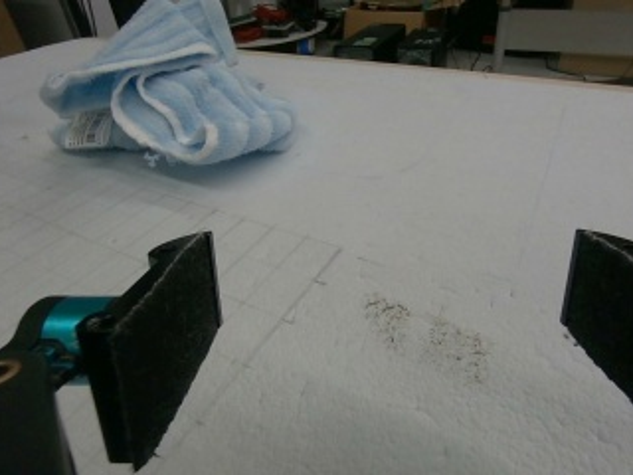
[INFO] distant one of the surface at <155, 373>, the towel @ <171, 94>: The towel @ <171, 94>.
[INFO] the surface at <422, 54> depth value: 157.7cm.
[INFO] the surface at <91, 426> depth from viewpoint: 13.9cm.
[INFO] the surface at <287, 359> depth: 15.3cm.
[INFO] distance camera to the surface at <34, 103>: 41.8cm.
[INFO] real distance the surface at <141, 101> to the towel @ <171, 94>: 1.8cm.
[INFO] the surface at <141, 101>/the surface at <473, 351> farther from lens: The surface at <141, 101>.
